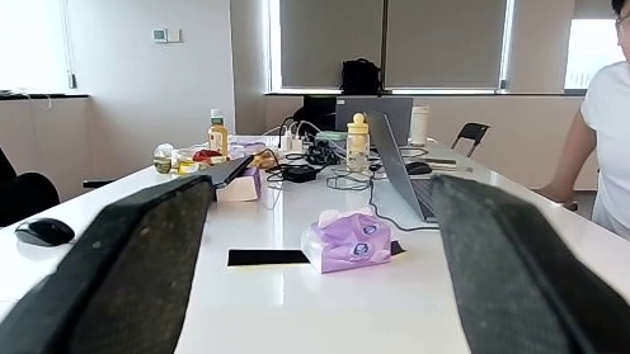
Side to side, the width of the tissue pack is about 0.083 m.
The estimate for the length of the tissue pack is 0.144 m.
